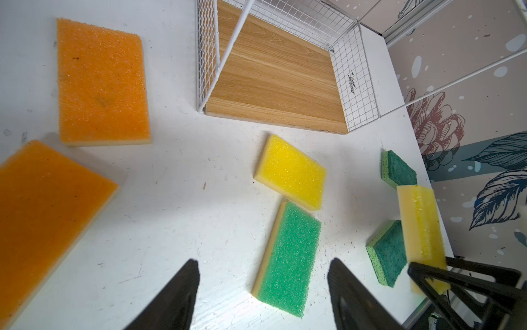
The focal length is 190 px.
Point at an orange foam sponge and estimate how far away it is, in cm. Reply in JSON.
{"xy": [103, 107], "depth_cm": 17.9}
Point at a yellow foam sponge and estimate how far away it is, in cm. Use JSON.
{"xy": [288, 171], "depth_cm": 27.3}
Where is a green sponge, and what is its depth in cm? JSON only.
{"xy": [286, 267], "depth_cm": 23.4}
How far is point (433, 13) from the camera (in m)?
0.590
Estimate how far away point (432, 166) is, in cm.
61.3
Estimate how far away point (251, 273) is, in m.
0.231
